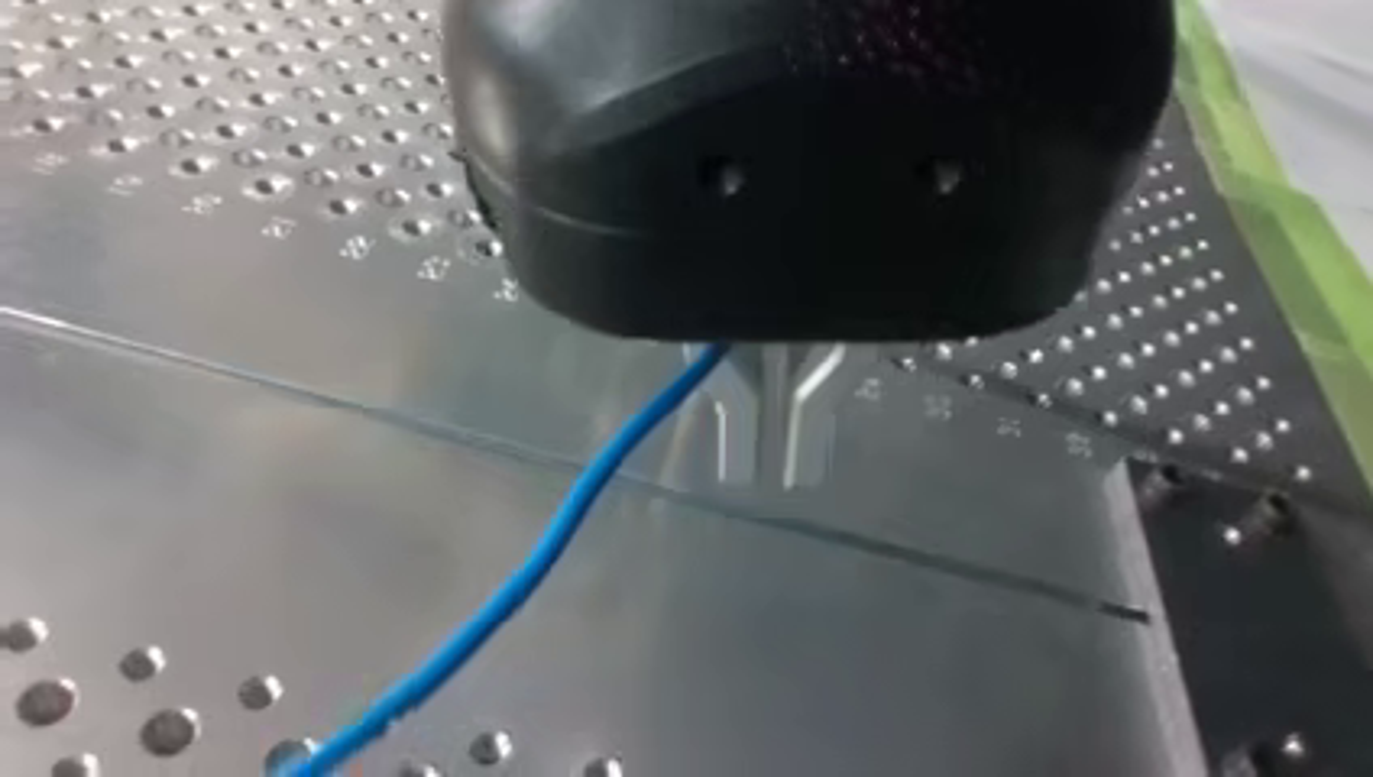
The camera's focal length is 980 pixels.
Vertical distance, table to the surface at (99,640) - 0.0 cm
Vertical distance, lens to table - 16.4 cm
